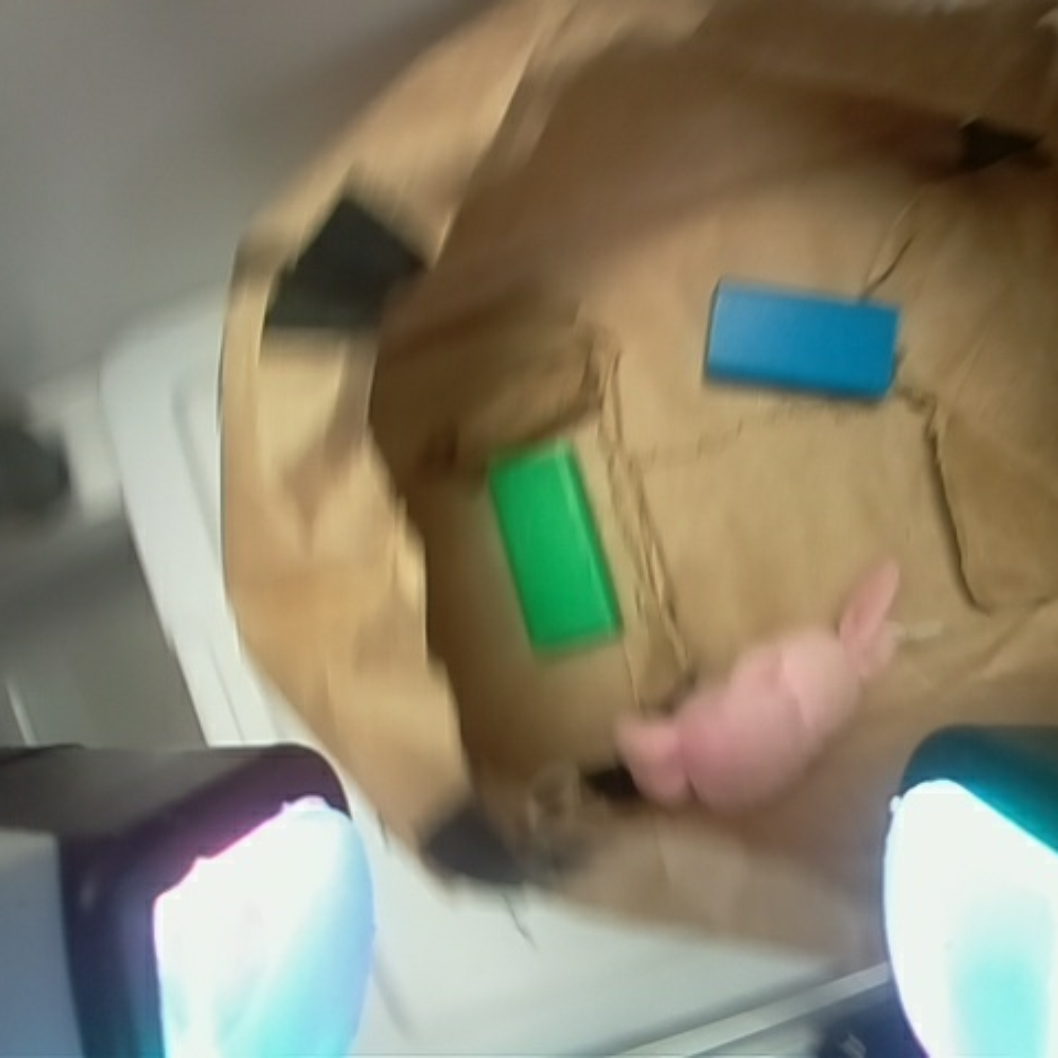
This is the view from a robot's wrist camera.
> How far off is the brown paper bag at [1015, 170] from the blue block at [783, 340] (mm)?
Estimated: 103 mm.
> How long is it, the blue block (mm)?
Roughly 61 mm at its longest.
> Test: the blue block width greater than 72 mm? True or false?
False
